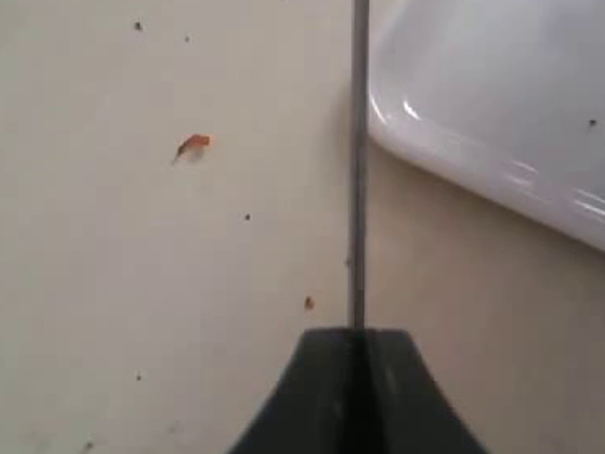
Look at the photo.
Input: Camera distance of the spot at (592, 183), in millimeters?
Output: 237 millimeters
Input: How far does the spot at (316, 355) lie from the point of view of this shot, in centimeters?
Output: 10.6 centimeters
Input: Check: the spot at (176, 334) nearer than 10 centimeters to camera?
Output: no
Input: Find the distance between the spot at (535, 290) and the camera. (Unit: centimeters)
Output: 22.7 centimeters
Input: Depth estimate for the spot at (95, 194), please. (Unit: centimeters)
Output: 26.2 centimeters
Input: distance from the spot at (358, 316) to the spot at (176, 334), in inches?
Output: 2.1 inches
